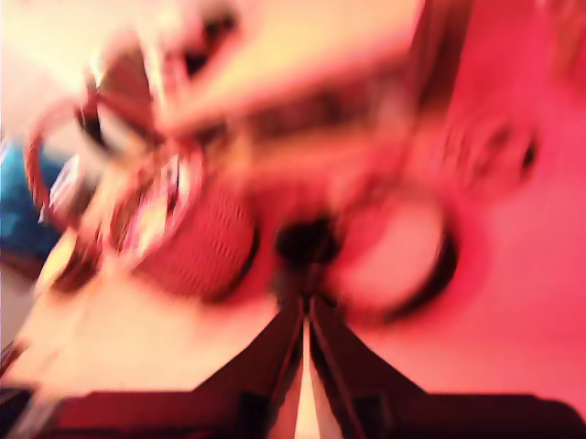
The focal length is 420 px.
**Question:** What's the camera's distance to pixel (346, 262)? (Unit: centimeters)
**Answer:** 44.7 centimeters

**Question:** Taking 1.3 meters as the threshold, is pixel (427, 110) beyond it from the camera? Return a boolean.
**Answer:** false

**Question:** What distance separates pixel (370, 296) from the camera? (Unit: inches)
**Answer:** 15.9 inches

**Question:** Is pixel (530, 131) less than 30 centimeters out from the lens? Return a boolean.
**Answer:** false

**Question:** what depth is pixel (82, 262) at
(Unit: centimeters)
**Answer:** 79.8 centimeters

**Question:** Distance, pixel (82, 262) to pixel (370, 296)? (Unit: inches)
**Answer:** 24.5 inches

